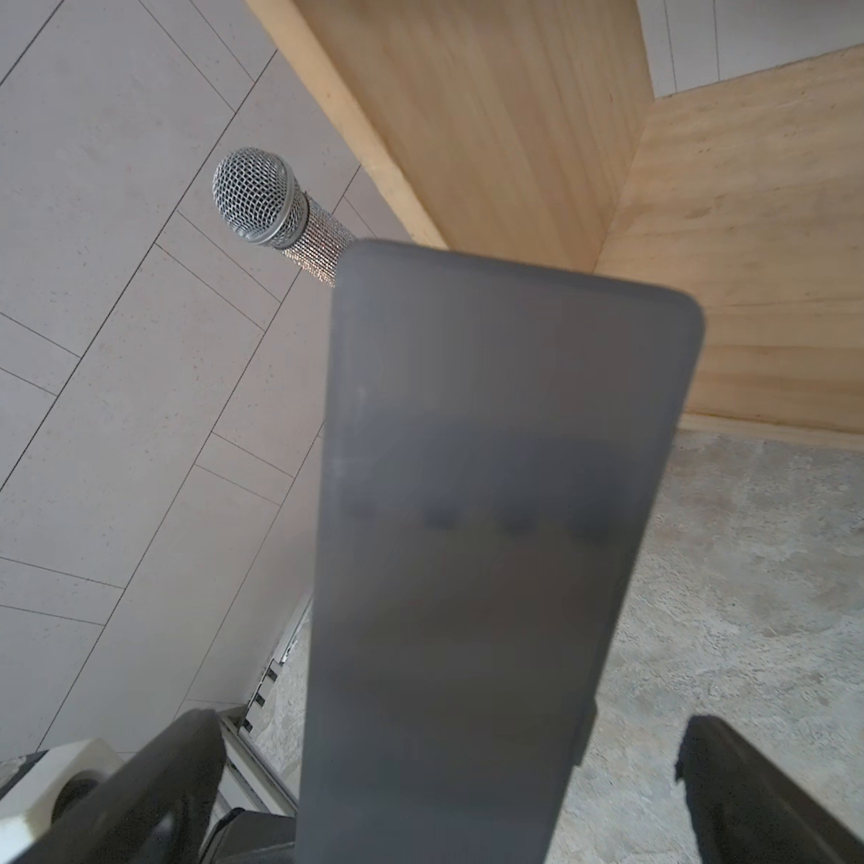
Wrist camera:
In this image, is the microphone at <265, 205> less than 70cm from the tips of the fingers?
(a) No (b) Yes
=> b
